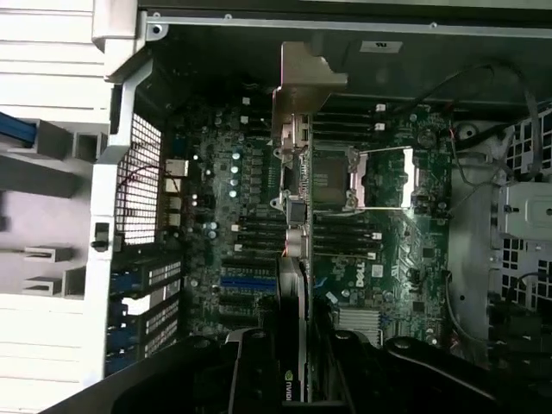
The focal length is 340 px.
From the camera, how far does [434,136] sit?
0.362 meters

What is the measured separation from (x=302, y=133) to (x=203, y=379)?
0.338 ft

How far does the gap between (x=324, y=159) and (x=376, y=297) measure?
0.157 m

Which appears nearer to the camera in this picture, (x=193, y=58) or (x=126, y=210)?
(x=126, y=210)

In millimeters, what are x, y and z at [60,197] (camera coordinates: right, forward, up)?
(-243, 382, 15)

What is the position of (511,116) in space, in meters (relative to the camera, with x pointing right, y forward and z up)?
(0.263, 0.374, 0.106)

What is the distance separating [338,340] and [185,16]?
22.9cm

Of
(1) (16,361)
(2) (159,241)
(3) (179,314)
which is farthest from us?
(1) (16,361)

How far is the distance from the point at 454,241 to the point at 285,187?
0.196 metres

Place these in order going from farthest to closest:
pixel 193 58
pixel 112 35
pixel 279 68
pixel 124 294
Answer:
pixel 279 68
pixel 193 58
pixel 124 294
pixel 112 35

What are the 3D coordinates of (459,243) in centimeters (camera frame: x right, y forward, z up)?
(20.4, 37.4, -3.6)

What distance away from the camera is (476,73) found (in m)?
0.291

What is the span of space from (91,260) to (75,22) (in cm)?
34.2

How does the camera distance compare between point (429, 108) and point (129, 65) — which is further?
point (429, 108)

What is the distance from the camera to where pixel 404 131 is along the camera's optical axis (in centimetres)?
36.8

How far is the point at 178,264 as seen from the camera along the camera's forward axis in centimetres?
35.3

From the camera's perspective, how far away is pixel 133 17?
0.758 feet

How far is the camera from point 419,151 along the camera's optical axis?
1.201ft

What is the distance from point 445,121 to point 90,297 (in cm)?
37.4

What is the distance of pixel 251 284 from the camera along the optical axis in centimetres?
36.2

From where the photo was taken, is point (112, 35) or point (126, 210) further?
point (126, 210)

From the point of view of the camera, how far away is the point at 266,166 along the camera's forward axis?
0.372 m

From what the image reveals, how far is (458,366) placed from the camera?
0.291 ft
